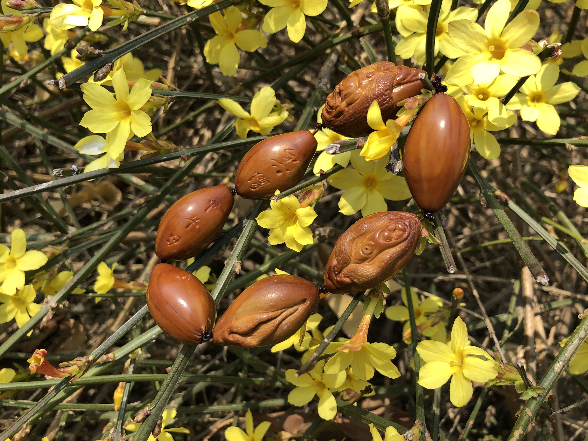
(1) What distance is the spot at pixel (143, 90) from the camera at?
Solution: The camera is 160 mm from the spot at pixel (143, 90).
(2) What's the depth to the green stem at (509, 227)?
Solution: That's 160 mm.
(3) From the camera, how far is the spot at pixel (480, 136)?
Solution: 167 mm from the camera.
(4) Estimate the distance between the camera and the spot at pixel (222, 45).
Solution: Depth: 195 mm.
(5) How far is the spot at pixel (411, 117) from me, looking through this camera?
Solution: I'd say 146 mm.
